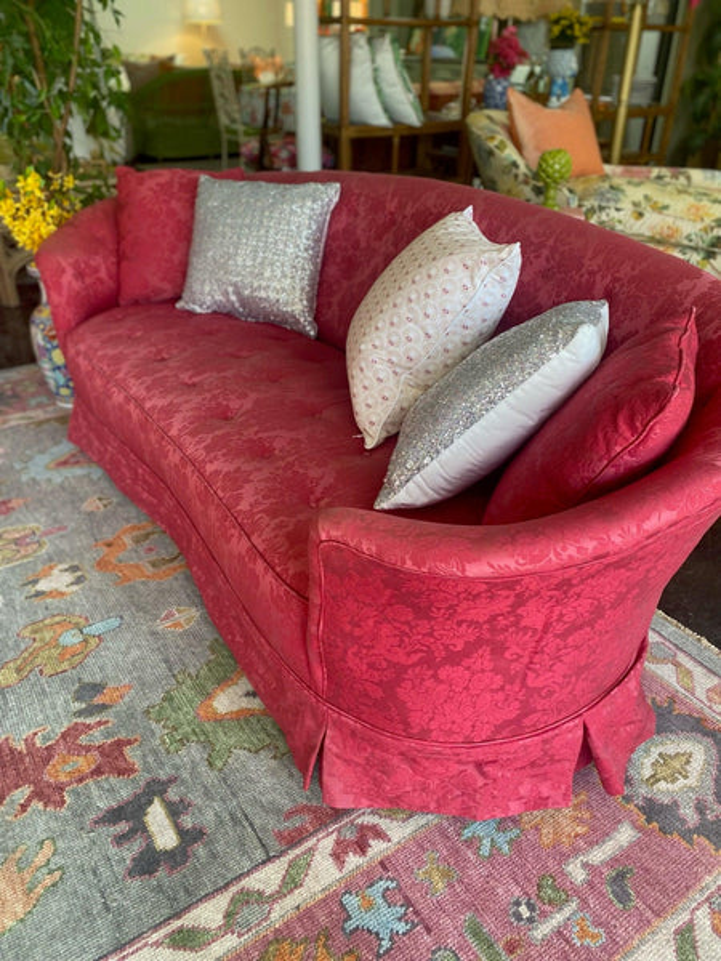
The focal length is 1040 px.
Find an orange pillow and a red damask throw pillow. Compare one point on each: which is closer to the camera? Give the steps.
Orange pillow: pixel (555, 132), depth ≈ 437.2 cm
Red damask throw pillow: pixel (604, 426), depth ≈ 175.6 cm
Depths: 175.6 < 437.2
Closer: red damask throw pillow
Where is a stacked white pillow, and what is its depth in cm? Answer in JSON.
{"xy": [492, 404], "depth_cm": 192.5}
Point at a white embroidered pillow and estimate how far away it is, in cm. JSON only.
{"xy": [426, 319], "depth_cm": 222.6}
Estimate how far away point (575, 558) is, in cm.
167.8
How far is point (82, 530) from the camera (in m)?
2.903
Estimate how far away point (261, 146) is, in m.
5.332
